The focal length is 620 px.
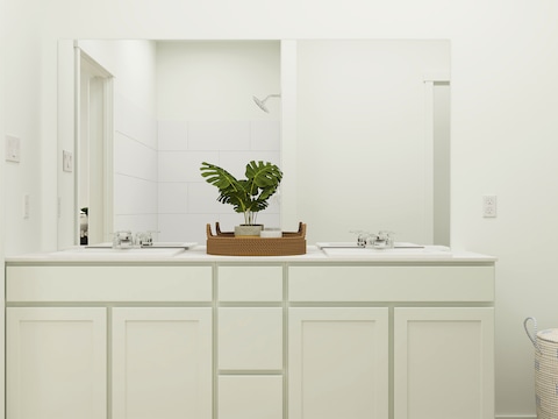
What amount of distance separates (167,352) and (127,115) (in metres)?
1.06

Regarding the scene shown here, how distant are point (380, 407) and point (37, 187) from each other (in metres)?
1.65

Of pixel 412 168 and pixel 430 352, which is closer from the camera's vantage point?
pixel 430 352

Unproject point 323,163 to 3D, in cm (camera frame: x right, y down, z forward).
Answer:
(20, -20, 272)

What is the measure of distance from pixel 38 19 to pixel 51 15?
0.08m

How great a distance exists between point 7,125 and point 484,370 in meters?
2.01

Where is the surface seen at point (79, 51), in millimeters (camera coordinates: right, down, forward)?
(-879, -694, 2717)

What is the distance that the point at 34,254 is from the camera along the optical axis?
8.01 feet

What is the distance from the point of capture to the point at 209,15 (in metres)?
2.72

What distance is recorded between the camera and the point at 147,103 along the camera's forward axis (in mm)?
2713

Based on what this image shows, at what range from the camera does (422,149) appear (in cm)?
270

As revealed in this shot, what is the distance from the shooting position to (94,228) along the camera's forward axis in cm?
273

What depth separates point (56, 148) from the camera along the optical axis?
8.88 feet

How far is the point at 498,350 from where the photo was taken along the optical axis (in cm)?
271

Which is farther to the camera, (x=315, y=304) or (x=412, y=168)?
(x=412, y=168)

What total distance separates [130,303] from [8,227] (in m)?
0.55

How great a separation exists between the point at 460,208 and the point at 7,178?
1.87 m

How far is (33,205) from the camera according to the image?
8.36 ft

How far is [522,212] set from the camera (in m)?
2.69

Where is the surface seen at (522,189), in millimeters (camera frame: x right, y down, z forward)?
(1061, -89, 2692)

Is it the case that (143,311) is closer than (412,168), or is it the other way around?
(143,311)
